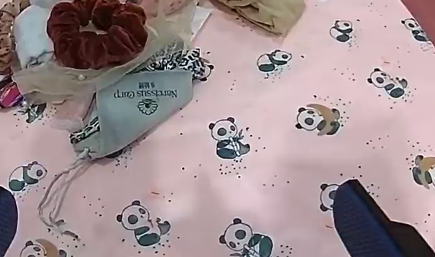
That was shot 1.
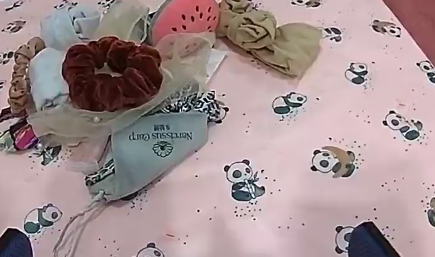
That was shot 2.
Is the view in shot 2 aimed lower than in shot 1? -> No.
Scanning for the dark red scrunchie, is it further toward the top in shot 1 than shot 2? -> Yes.
